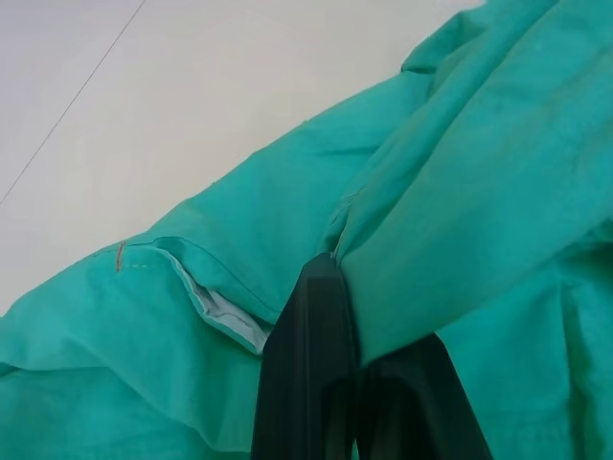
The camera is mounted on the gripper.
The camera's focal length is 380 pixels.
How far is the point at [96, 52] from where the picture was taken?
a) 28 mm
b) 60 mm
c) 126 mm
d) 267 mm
d)
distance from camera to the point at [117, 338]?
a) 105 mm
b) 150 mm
a)
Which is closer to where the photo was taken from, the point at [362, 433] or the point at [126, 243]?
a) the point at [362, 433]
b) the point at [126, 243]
a)
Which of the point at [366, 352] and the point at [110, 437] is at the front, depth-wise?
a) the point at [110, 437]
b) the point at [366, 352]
b)
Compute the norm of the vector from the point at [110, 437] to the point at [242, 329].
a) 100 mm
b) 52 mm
b)
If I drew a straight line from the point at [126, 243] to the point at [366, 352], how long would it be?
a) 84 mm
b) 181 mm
a)
